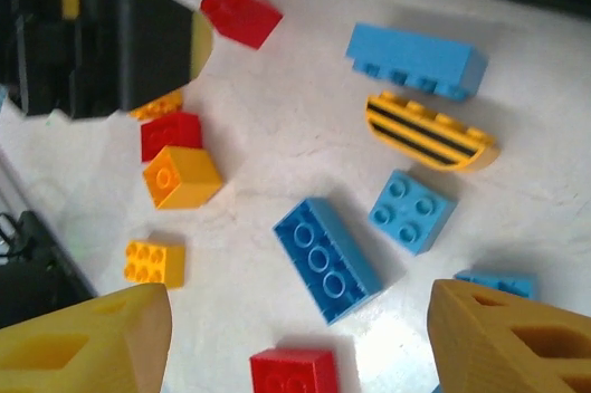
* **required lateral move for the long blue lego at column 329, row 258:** right
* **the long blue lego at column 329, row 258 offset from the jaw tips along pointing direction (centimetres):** 12
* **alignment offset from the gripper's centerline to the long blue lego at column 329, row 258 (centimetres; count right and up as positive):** 2, -9
